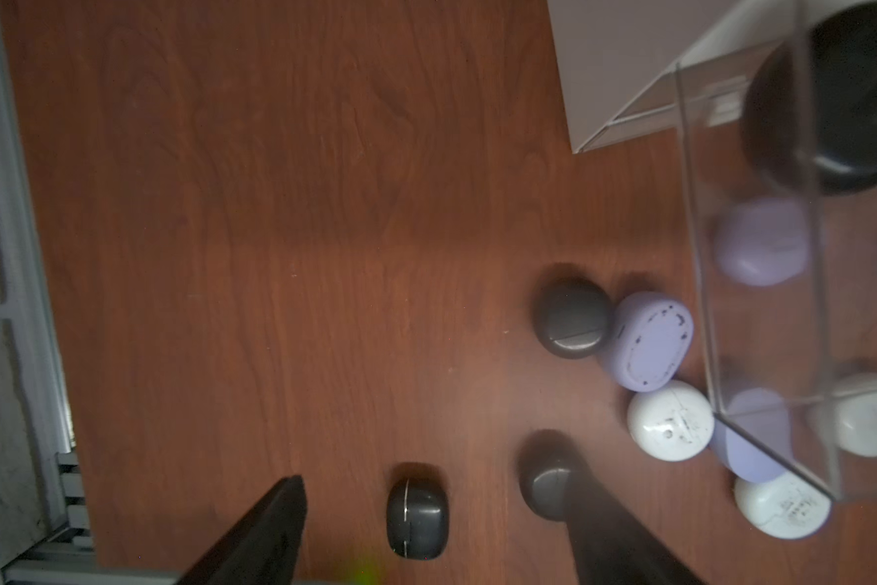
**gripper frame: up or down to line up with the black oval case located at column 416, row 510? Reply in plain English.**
In the tool frame, pointing straight at the black oval case located at column 416, row 510 requires the gripper to move down.

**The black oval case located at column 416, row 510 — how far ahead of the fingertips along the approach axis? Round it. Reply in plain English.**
The approach depth from the fingertips to the black oval case located at column 416, row 510 is about 8 centimeters.

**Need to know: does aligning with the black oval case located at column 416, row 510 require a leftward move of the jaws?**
Yes

